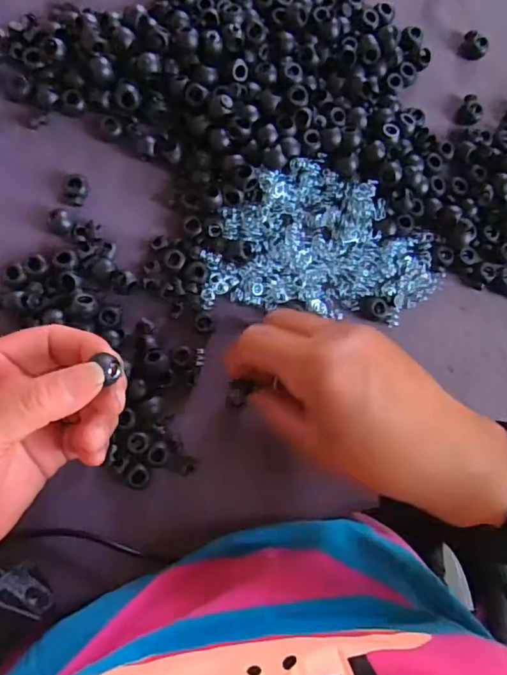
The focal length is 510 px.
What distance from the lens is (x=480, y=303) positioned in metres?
0.356

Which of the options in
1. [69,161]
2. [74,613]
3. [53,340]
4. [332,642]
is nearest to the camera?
[332,642]

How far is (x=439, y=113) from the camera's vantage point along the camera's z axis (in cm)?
36.9

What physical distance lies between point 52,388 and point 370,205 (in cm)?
22.5

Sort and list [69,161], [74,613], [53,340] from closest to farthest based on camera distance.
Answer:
1. [53,340]
2. [74,613]
3. [69,161]

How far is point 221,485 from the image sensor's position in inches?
12.39

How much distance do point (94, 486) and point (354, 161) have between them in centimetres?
25.5

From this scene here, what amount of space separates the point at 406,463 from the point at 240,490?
12.2cm

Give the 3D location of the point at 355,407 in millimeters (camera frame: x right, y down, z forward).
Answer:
(46, 31, 228)

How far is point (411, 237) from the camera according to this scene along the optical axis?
0.342m

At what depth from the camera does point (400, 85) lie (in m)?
0.347

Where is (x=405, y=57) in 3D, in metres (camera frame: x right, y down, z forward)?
(0.104, -0.192, 0.349)

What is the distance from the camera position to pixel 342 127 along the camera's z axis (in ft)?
1.064

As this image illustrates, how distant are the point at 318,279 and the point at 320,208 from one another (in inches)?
1.81

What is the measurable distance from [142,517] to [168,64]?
0.280 m

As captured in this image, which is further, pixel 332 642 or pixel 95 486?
pixel 95 486

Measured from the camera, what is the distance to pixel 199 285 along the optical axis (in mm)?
315

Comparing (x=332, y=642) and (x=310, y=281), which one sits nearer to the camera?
(x=332, y=642)

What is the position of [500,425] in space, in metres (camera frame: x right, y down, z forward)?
(0.124, 0.045, 0.257)

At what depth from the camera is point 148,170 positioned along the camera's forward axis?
1.099 ft

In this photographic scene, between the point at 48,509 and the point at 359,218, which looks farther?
the point at 359,218

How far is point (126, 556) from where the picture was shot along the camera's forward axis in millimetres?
300

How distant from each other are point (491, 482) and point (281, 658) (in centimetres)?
11.7
